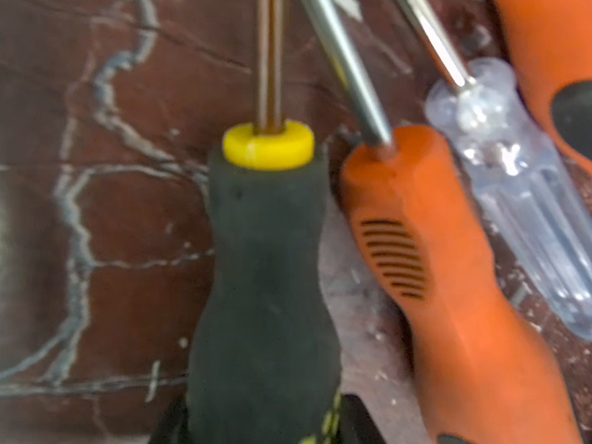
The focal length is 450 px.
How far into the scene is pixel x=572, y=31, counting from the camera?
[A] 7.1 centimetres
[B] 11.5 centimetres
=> [A]
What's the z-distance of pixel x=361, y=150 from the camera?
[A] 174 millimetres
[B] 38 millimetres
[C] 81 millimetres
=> [C]
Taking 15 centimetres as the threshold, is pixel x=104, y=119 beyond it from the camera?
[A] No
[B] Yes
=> [A]
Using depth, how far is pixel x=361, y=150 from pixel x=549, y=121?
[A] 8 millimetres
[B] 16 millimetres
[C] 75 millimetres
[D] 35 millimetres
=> [D]
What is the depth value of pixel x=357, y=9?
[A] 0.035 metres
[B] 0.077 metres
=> [B]
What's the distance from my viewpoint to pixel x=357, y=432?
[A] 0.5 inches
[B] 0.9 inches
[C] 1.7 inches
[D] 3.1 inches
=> [D]
